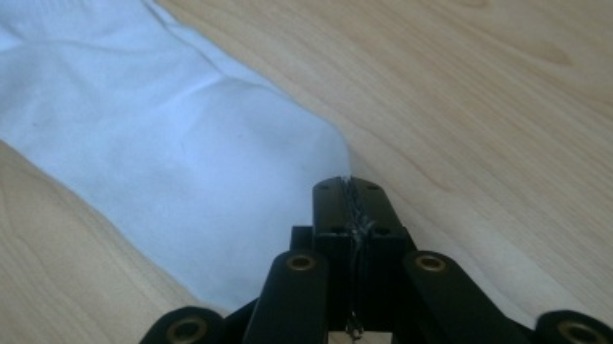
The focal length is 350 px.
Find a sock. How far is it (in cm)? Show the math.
Location: (155, 161)
Edge pixels: (78, 194), (198, 34)
Span in pixels = √((198 − 78)² + (194 − 34)²) = 200 px
Physical span ≈ 9.2 cm
Distance from the camera = focal length × physical span ÷ span in pixels = 350 × 9.2 ÷ 200 = 16.1 cm
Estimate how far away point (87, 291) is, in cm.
13.7
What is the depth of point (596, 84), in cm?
16.9
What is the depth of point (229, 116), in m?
0.153
